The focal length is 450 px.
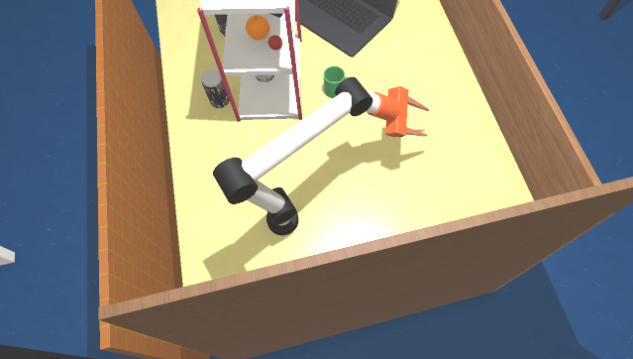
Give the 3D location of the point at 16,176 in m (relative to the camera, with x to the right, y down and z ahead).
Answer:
(-1.330, -0.018, 2.119)

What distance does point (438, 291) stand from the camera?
1.408 metres

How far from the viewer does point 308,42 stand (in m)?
1.598

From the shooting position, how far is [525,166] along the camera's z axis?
1.316 m

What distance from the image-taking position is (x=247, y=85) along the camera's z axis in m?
1.506

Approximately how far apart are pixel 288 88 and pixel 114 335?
86.6 cm

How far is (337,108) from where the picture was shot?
1.080 metres

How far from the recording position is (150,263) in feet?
4.338

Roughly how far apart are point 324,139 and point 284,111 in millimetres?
159

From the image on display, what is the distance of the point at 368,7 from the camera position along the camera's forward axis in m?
1.644

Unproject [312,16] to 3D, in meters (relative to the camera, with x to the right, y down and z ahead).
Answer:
(-0.013, -0.593, 1.633)

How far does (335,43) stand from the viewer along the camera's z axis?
157.7 centimetres

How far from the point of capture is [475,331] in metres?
1.748

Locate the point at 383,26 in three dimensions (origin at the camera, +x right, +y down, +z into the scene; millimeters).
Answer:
(244, -553, 1605)
